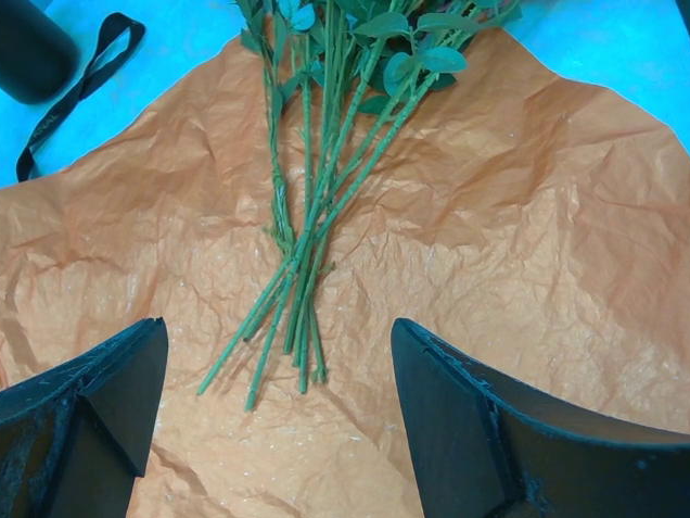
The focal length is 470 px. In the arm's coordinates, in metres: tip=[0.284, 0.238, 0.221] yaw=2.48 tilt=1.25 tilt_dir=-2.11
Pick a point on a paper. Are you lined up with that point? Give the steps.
Paper: pixel (538, 234)
Going straight down, the gripper lands at: (375, 390)
Offset right in the image ~ 0.116 m
Offset up in the image ~ 0.092 m
Image right, in the arm's axes = (cos(yaw), sin(yaw)) = (cos(2.48), sin(2.48)) = (-0.789, 0.614)
Image up, in the arm's axes = (-sin(yaw), cos(yaw)) = (-0.614, -0.789)
Move = offset right * image right + offset up * image up = 0.116 * (-0.789, 0.614) + 0.092 * (-0.614, -0.789) = (-0.148, -0.001) m
Goal = tip + move = (0.284, 0.238) + (-0.148, -0.001) = (0.136, 0.237) m
Distance to move = sqrt((-0.148)**2 + (-0.001)**2) = 0.148 m
Lined up (within 0.02 m)? 0.148 >= 0.02, so no
